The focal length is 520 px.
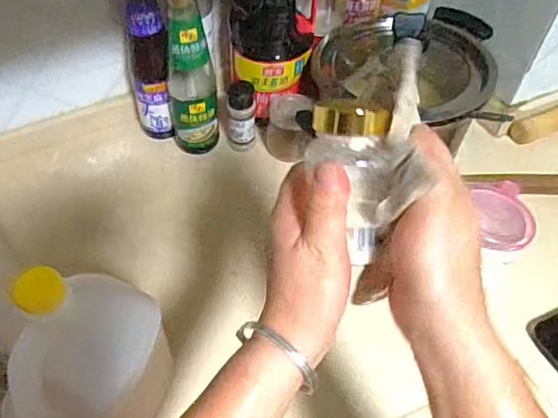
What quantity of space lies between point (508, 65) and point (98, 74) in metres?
0.56

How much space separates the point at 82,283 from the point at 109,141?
1.387 ft

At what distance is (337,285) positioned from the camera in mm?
290

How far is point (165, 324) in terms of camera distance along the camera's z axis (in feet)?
1.82

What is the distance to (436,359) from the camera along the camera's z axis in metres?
0.27

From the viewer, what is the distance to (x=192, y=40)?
58.7 cm

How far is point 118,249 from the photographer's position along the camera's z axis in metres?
0.61

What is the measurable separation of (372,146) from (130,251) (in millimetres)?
409

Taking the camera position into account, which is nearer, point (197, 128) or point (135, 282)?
point (135, 282)

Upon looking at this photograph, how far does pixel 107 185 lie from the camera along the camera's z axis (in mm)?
690

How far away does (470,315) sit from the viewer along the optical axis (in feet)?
0.88

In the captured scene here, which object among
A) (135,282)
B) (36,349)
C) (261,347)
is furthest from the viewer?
(135,282)

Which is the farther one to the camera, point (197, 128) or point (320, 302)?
point (197, 128)

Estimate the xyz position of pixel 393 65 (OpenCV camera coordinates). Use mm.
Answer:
(136, -174, 652)

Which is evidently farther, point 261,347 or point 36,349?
point 36,349

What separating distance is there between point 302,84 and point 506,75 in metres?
0.26

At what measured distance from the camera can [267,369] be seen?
288 mm

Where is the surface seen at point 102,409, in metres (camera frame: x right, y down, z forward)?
(-0.133, 0.152, 0.380)

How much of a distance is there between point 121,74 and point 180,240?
28.1 centimetres

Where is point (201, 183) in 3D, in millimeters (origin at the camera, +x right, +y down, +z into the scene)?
(-106, -35, 697)

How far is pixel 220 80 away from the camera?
76.8cm

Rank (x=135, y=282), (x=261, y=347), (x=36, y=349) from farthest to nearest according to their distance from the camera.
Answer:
1. (x=135, y=282)
2. (x=36, y=349)
3. (x=261, y=347)

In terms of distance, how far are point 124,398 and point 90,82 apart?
49.7 cm
